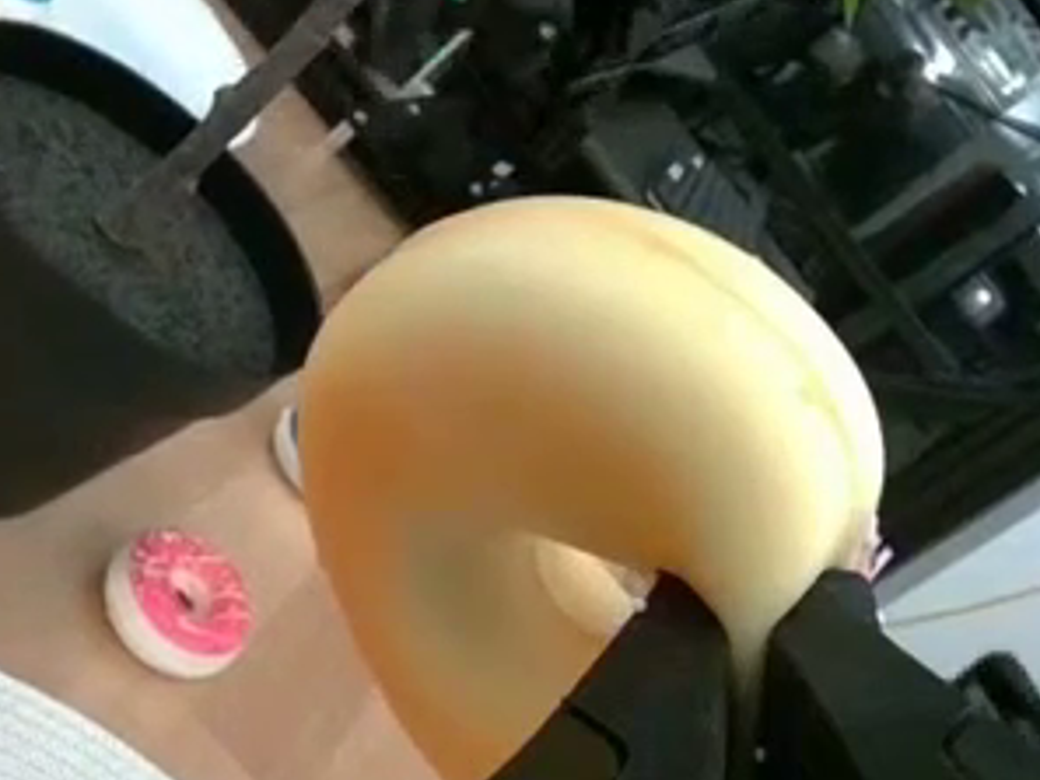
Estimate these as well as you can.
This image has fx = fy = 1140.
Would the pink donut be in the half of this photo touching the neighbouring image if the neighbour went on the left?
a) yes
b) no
a

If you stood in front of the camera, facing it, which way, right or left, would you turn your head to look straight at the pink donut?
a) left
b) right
b

